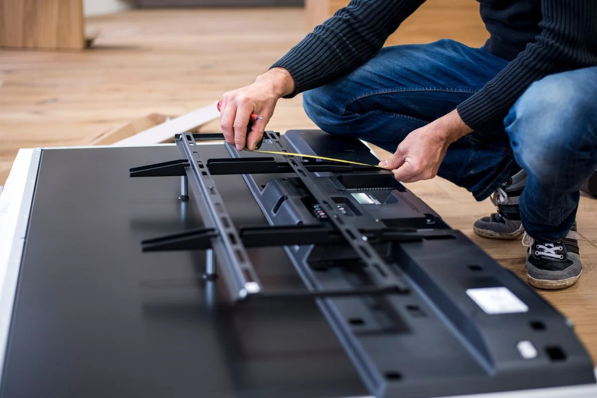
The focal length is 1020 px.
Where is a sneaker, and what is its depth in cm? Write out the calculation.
Location: (504, 211)
Opposite edges: (492, 238), (522, 170)
Size in the image = √((522 - 492)² + (238 - 170)²) = 74 px
Real size ≈ 16.6 cm
Depth = focal length · real size / size in the image = 1020 · 16.6 / 74 = 228.8 cm
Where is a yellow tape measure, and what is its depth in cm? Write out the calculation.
Location: (314, 157)
Opposite edges: (254, 150), (378, 166)
Size in the image = √((378 - 254)² + (166 - 150)²) = 125 px
Real size ≈ 23.8 cm
Depth = focal length · real size / size in the image = 1020 · 23.8 / 125 = 194.2 cm
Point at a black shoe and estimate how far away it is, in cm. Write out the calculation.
Location: (554, 261)
Opposite edges: (526, 276), (578, 248)
Size in the image = √((578 - 526)² + (276 - 248)²) = 59 px
Real size ≈ 11.8 cm
Depth = focal length · real size / size in the image = 1020 · 11.8 / 59 = 204.0 cm
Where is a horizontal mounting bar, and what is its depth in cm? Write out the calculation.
Location: (274, 237)
Opposite edges: (143, 242), (420, 234)
Size in the image = √((420 - 143)² + (242 - 234)²) = 277 px
Real size ≈ 41.7 cm
Depth = focal length · real size / size in the image = 1020 · 41.7 / 277 = 153.6 cm
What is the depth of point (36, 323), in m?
1.466
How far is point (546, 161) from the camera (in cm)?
171.5
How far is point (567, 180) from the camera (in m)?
1.746
